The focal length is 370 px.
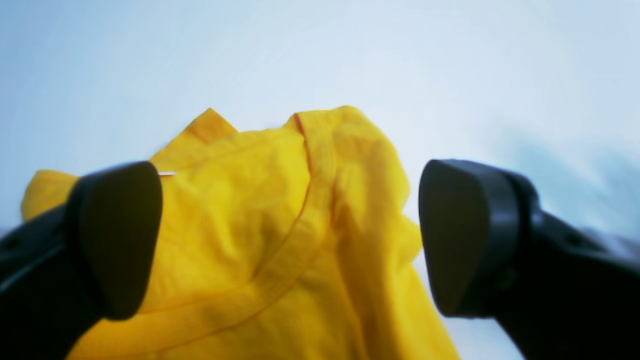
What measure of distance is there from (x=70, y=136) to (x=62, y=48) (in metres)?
0.113

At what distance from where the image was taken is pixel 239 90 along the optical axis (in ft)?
0.982

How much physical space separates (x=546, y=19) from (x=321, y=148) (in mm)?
283

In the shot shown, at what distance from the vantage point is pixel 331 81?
0.314 m

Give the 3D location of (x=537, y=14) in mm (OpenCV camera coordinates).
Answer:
(213, -162, 385)

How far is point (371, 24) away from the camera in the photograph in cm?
36.3

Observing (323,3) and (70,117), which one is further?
(323,3)

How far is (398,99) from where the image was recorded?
0.307 meters

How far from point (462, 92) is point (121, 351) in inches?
12.04

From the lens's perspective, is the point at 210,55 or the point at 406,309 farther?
the point at 210,55

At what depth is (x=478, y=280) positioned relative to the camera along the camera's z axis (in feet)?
0.241

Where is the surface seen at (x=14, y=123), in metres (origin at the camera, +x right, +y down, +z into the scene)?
(-0.233, -0.043, 0.271)

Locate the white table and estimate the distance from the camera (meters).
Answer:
(333, 41), 0.345 meters

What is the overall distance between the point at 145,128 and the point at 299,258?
15.5cm

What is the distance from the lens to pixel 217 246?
0.220 metres

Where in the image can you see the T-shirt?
(266, 297)

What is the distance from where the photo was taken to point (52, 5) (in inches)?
14.31

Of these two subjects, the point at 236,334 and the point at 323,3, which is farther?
the point at 323,3

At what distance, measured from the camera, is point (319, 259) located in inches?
8.73
